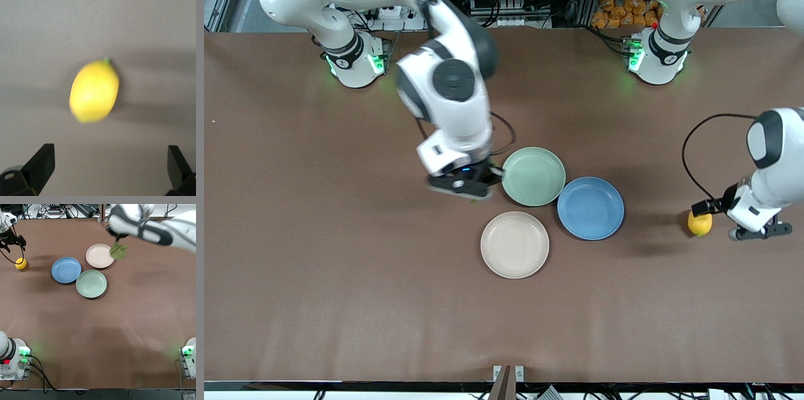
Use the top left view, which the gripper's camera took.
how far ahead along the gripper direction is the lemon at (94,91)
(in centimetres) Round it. About 8 centimetres.
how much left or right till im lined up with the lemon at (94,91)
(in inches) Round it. Left 1 inch.
